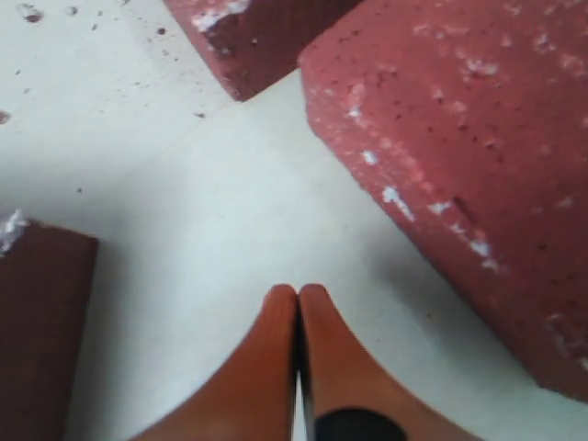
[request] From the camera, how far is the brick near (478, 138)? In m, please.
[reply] 0.115 m.
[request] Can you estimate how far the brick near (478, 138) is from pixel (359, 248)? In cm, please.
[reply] 6.1 cm.
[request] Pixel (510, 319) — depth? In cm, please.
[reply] 12.5 cm.
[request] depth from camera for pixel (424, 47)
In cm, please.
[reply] 12.3 cm.
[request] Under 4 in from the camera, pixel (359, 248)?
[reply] No.
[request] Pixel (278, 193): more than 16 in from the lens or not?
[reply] No.
